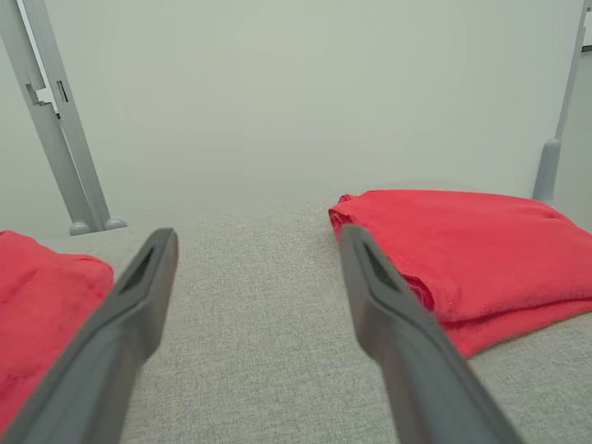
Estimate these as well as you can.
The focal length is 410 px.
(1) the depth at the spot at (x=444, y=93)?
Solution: 81.0 centimeters
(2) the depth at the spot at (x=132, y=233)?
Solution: 44.1 centimeters
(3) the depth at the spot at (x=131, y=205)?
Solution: 75.4 centimeters
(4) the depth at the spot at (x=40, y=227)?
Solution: 73.4 centimeters
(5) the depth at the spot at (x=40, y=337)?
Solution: 20.6 centimeters
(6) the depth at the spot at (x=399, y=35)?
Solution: 73.4 centimeters
